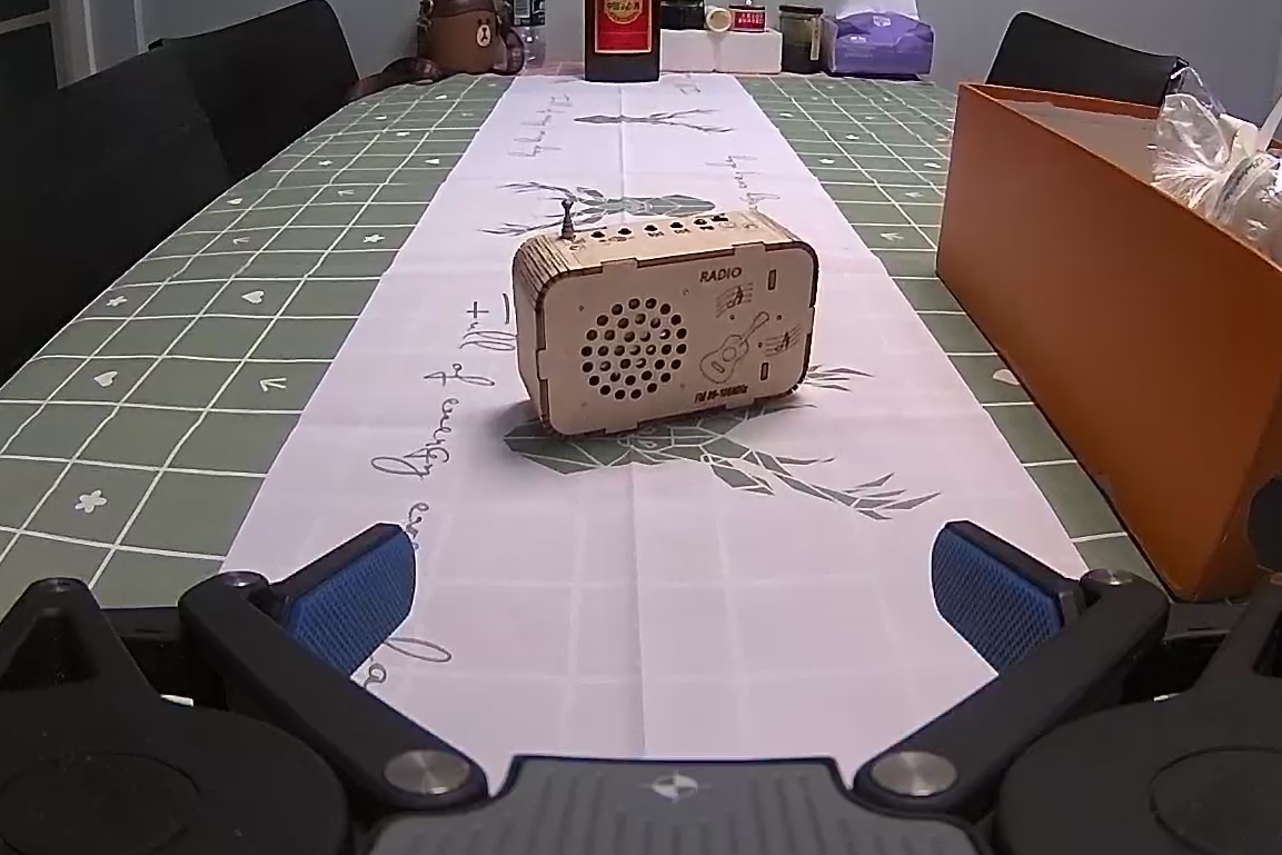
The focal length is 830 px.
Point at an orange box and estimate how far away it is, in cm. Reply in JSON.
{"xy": [1179, 360], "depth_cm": 24.8}
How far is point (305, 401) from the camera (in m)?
0.342
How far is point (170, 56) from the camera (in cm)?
59.9
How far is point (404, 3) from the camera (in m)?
1.125
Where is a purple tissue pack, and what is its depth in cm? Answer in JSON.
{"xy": [876, 45], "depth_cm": 111.6}
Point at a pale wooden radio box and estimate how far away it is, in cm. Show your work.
Position in the image: (672, 316)
Opposite edges: (519, 332), (813, 312)
Span in pixels = √((813 - 519)² + (332 - 312)²) = 295 px
Real span ≈ 11.9 cm
Depth = focal length × real span / span in pixels = 830 × 11.9 / 295 = 33.5 cm
